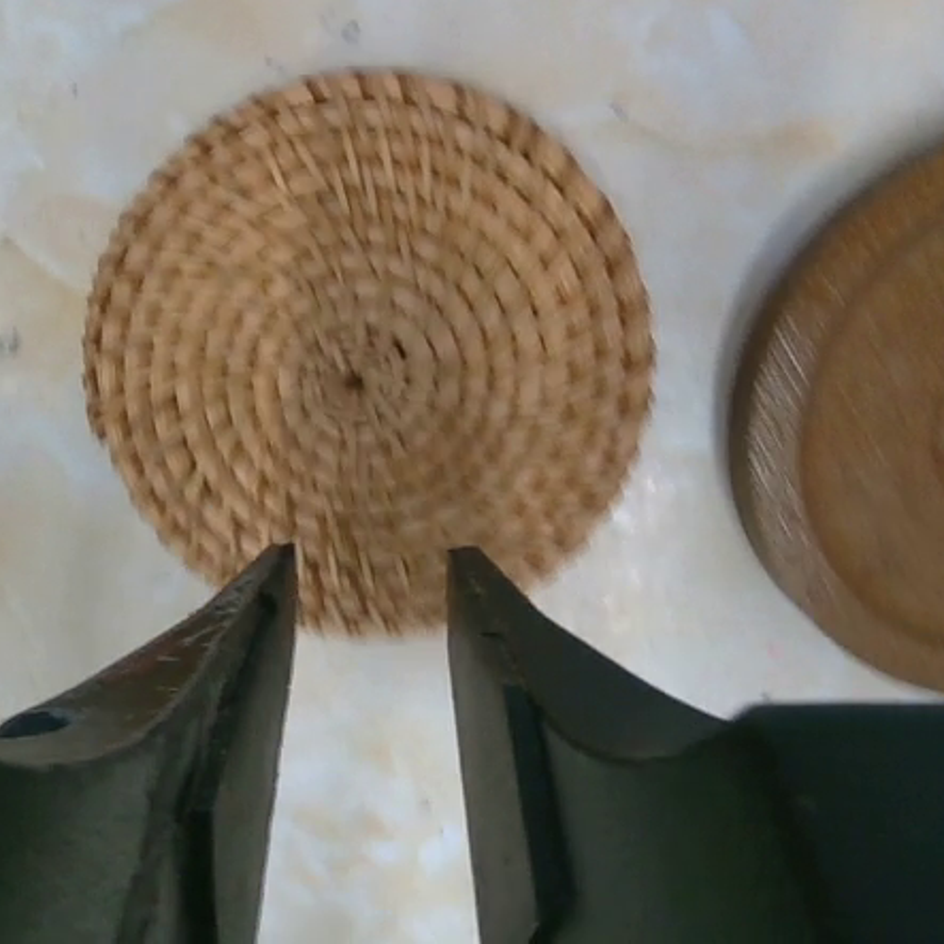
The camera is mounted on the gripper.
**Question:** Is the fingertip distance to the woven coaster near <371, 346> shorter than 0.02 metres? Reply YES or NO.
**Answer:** NO

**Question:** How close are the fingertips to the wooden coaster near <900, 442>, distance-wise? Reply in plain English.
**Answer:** It measures 0.099 metres.

